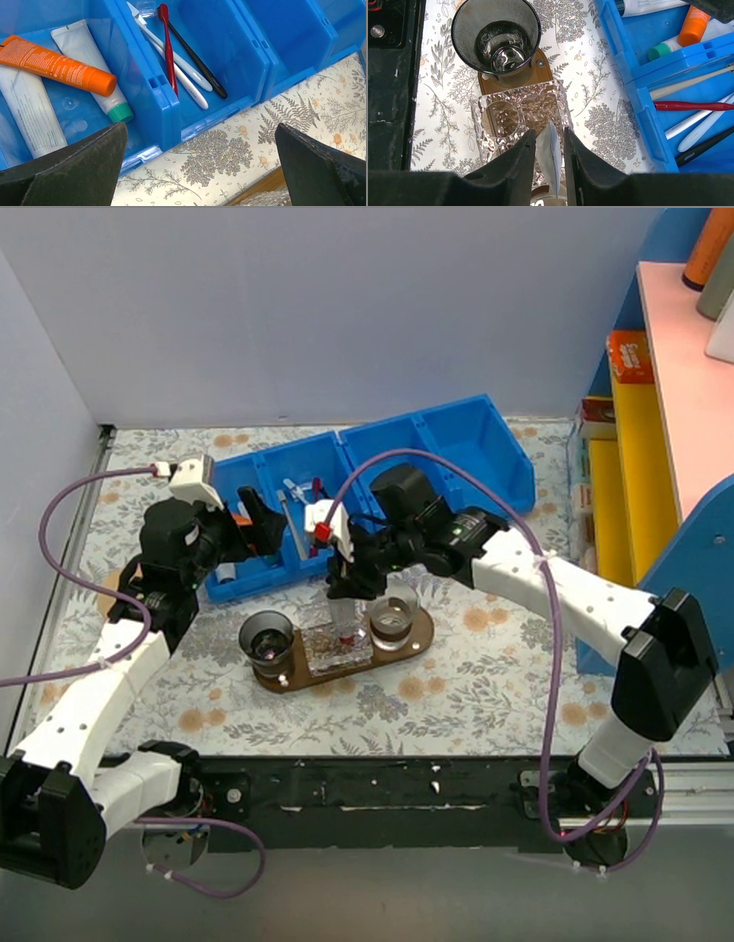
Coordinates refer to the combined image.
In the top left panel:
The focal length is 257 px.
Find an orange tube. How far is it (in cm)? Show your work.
Position in the image: (59, 63)
Opposite edges: (53, 80), (61, 54)
Size in the image = √((61 - 53)² + (80 - 54)²) = 27 px
Physical size ≈ 3.2 cm
Depth = focal length × physical size / size in the image = 257 × 3.2 / 27 = 30.5 cm
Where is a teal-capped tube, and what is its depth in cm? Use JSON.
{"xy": [83, 44], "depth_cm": 34.2}
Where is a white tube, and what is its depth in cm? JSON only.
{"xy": [26, 109], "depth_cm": 28.6}
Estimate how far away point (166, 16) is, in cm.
39.4
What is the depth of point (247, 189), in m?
0.36
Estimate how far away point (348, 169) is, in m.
0.08
